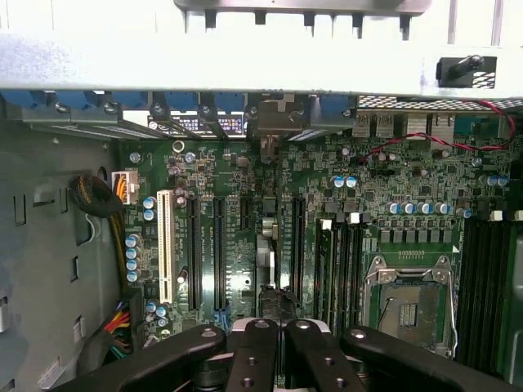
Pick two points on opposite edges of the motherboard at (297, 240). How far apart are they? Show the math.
Physical span ≈ 27.3 cm
Edge pixels: (127, 235), (462, 246)
Apparent span = √((462 - 127)² + (246 - 235)²) = 335 px
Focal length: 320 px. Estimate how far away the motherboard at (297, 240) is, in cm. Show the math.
Distance from the camera = focal length × physical span / apparent span = 320 × 27.3 / 335 = 26.1 cm
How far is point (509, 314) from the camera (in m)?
0.272
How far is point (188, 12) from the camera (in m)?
0.255
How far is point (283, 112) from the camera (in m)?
0.140
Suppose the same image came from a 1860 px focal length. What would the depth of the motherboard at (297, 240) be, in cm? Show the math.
Distance from the camera = focal length × physical span / apparent span = 1860 × 27.3 / 335 = 151.6 cm
